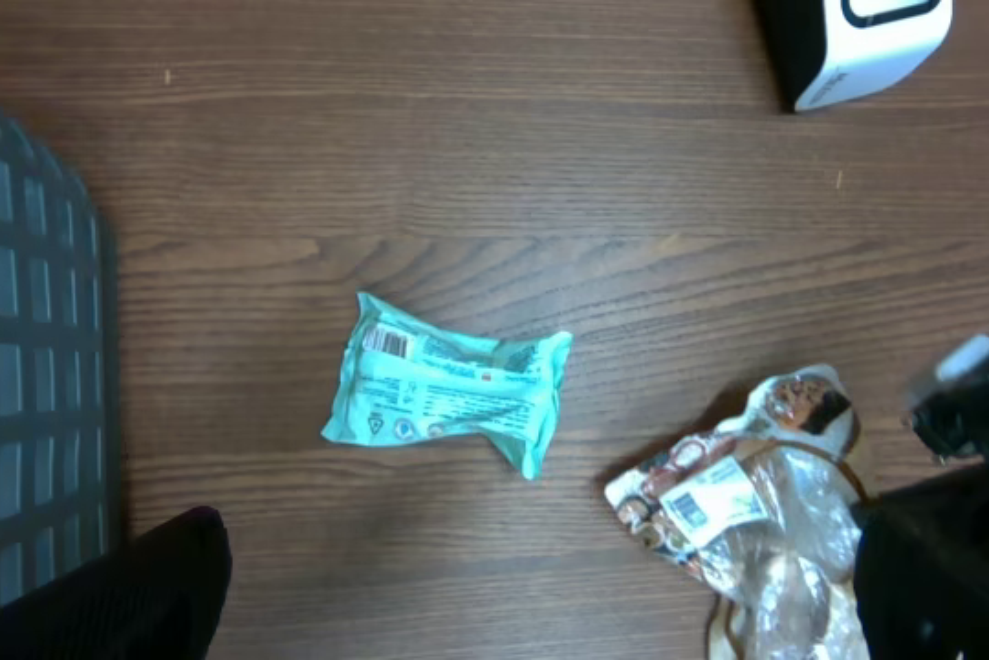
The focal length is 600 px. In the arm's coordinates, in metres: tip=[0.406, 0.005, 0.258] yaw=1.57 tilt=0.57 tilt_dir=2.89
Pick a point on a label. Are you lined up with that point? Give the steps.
Label: at (711, 503)
Where the gripper would land: (462, 433)
Error right in the image ≈ 0.146 m
Error up in the image ≈ -0.041 m
Image right, in the arm's axes = (cos(yaw), sin(yaw)) = (cos(1.57), sin(1.57)) = (0.001, 1.000)
Image up, in the arm's axes = (-sin(yaw), cos(yaw)) = (-1.000, 0.001)
Move = error right · image right + error up · image up = 0.146 · (0.001, 1.000) + (-0.041) · (-1.000, 0.001) = (0.041, 0.146) m
Target = tip + move = (0.406, 0.005) + (0.041, 0.146) = (0.447, 0.151) m
Distance to move = √(0.041² + 0.146²) = 0.152 m
Lined up (within 0.02 m)? 0.152 ≥ 0.02, so no
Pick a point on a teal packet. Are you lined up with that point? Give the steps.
Teal packet: at (434, 384)
Where the gripper would land: (462, 433)
Error right in the image ≈ -0.016 m
Error up in the image ≈ 0.027 m
Image right, in the arm's axes = (cos(yaw), sin(yaw)) = (cos(1.57), sin(1.57)) = (0.001, 1.000)
Image up, in the arm's axes = (-sin(yaw), cos(yaw)) = (-1.000, 0.001)
Move = error right · image right + error up · image up = -0.016 · (0.001, 1.000) + 0.027 · (-1.000, 0.001) = (-0.027, -0.016) m
Target = tip + move = (0.406, 0.005) + (-0.027, -0.016) = (0.379, -0.011) m
Distance to move = √((-0.027)² + (-0.016)²) = 0.031 m
Lined up (within 0.02 m)? 0.031 ≥ 0.02, so no
